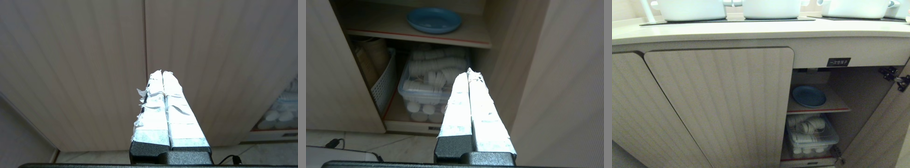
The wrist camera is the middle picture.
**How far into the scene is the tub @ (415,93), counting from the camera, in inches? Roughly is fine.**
23 in

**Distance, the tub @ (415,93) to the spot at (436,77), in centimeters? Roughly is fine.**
13 cm

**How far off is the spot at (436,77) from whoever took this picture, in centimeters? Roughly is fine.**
66 cm

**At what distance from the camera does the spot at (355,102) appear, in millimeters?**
531 mm

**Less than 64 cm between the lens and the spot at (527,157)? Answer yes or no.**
yes

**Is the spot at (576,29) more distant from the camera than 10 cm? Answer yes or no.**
yes

